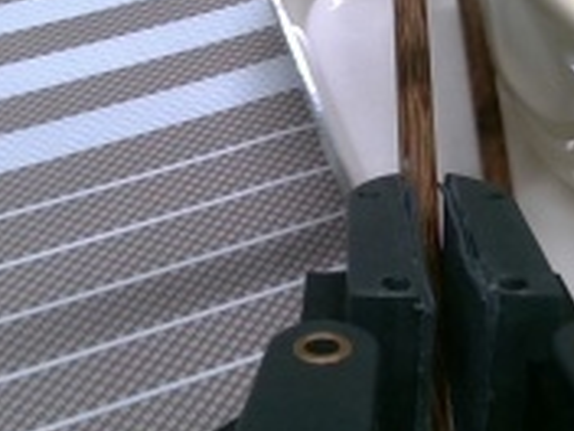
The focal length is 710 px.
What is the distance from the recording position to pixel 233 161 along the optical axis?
0.168 metres

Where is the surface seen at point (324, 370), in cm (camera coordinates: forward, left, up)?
(6.3, -0.3, -1.4)

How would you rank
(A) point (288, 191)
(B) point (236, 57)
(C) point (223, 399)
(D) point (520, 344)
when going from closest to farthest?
(D) point (520, 344) → (C) point (223, 399) → (A) point (288, 191) → (B) point (236, 57)

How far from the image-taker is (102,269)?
0.157 metres

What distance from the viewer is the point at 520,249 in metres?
0.079

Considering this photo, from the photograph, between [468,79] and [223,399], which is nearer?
[223,399]

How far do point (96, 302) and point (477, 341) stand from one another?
9.8 centimetres

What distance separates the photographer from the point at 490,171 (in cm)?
15.7

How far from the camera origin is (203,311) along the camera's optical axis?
0.491 ft

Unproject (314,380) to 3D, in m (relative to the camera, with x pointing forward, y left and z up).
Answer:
(0.062, -0.003, -0.014)

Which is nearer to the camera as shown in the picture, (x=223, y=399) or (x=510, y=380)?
(x=510, y=380)

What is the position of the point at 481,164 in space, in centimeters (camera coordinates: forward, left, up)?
(16.0, -4.5, 1.2)

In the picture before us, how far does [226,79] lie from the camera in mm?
181

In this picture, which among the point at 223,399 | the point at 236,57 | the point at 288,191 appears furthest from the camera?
the point at 236,57

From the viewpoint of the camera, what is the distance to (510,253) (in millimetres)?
79

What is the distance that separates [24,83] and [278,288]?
0.289ft

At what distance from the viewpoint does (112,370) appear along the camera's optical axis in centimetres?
14.5

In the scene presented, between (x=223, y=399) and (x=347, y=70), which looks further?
(x=347, y=70)

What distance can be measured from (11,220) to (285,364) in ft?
0.386

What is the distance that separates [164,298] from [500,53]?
0.084 meters

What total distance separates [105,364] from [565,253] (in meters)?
0.099

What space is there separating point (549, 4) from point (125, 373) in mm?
104

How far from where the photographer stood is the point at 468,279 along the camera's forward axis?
0.079 meters
